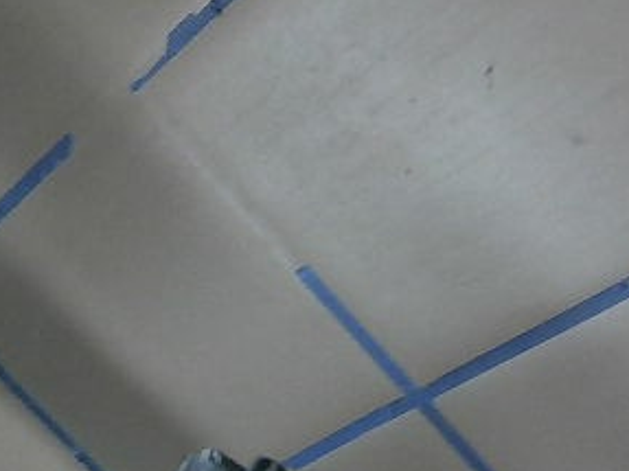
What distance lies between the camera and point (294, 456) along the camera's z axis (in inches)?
25.16

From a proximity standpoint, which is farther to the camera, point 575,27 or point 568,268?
point 568,268

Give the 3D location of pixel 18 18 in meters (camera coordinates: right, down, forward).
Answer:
(-0.160, -0.117, 0.535)

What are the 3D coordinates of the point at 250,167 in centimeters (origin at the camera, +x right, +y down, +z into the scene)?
(-3.4, -3.6, 54.0)

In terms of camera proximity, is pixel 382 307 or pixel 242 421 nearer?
pixel 382 307

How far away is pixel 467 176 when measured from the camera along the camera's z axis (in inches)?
19.97

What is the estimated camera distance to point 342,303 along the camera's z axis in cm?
56.8

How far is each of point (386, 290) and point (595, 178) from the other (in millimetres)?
128

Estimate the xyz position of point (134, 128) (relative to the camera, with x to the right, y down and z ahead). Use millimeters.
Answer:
(-98, -59, 548)

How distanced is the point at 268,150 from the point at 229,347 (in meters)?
0.139

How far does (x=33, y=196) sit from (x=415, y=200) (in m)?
0.230

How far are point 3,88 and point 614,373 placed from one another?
366 mm

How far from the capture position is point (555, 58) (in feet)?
1.525

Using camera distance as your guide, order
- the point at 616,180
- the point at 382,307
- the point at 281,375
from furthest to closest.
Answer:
1. the point at 281,375
2. the point at 382,307
3. the point at 616,180

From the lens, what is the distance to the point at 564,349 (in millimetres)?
543

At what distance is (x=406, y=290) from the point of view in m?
0.552

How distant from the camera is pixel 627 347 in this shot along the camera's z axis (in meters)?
0.531

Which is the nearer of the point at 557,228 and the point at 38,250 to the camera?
the point at 557,228

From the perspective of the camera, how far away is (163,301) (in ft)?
1.987

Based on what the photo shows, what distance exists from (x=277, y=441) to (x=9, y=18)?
0.988 ft

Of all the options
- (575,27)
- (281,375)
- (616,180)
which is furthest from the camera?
(281,375)

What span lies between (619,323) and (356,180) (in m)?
0.150

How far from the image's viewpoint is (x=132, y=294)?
2.000 ft
